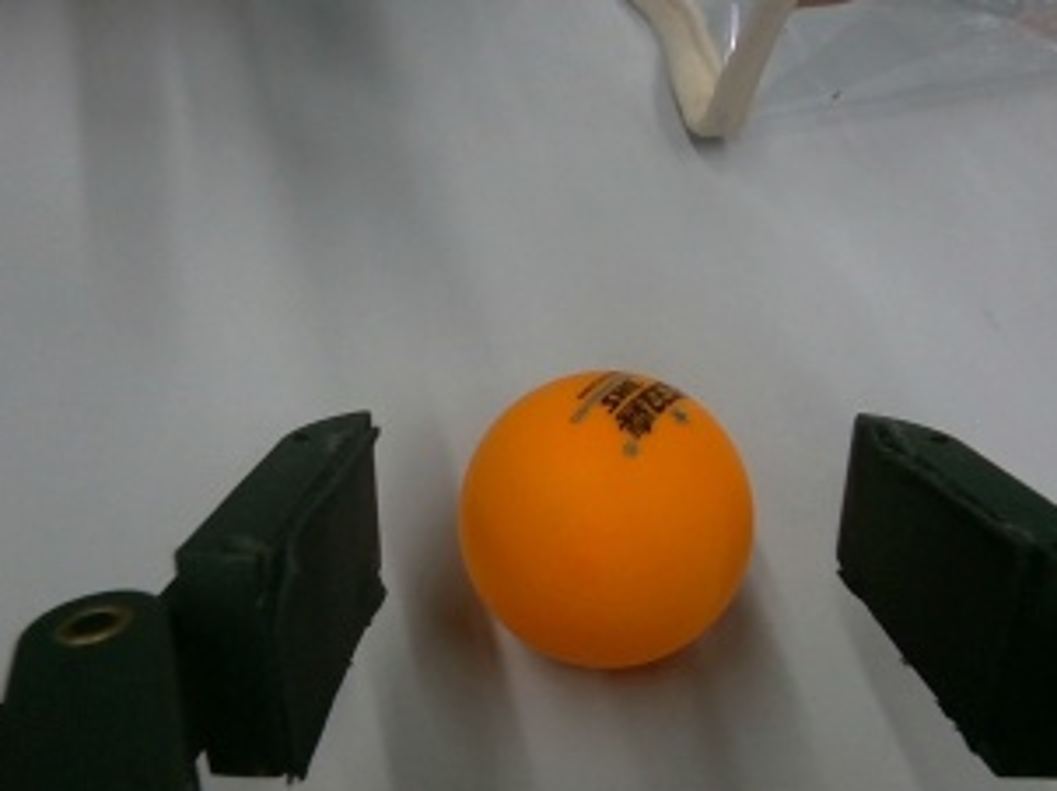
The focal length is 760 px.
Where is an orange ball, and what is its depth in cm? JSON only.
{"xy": [607, 519], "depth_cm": 8.8}
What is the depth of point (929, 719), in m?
0.12
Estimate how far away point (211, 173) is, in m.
0.16
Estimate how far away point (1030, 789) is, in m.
0.11
